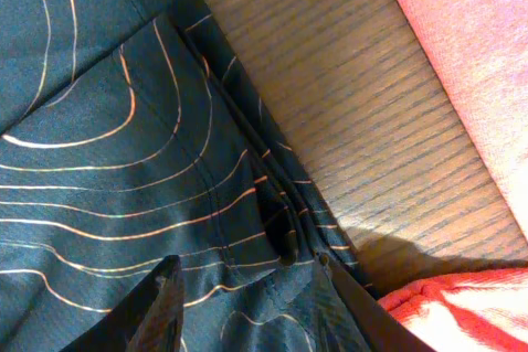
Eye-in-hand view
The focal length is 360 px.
Am I, at my fingertips, closer than 0.047 metres to the cloth at (x=503, y=10)? Return a boolean.

false

